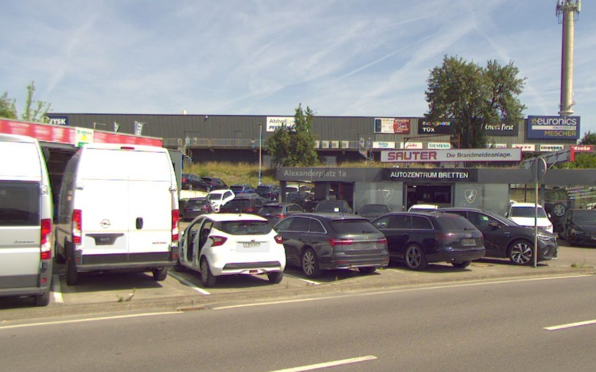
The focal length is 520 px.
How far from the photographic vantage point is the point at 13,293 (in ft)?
30.4

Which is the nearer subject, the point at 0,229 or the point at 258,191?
the point at 0,229

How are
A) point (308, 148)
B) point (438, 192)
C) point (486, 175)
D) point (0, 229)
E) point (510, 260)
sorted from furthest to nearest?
1. point (308, 148)
2. point (438, 192)
3. point (486, 175)
4. point (510, 260)
5. point (0, 229)

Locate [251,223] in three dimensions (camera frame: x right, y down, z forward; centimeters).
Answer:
(-99, 79, 1139)

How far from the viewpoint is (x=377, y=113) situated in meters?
74.9

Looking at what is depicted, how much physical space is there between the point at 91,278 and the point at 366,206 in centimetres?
1768

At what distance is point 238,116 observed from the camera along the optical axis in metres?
76.9

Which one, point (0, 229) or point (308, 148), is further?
point (308, 148)

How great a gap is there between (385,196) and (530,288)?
738 inches

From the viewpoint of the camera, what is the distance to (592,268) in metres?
14.1

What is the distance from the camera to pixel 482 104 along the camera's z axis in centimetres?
5420

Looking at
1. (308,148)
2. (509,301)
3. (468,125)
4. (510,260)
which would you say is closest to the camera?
(509,301)

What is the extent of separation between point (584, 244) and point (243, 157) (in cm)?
5957

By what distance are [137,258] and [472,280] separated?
22.9 ft

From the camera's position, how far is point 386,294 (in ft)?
30.7

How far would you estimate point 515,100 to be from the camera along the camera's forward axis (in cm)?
5482

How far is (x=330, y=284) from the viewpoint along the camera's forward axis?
33.6ft

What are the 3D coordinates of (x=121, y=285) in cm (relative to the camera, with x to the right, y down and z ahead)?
(-343, 187, 1025)

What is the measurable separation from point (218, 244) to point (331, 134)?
65.7 metres

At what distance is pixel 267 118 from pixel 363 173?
48.9 meters

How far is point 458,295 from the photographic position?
9129 mm

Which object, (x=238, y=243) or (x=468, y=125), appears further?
(x=468, y=125)

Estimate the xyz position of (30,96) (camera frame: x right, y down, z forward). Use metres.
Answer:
(-22.72, -7.29, 45.62)
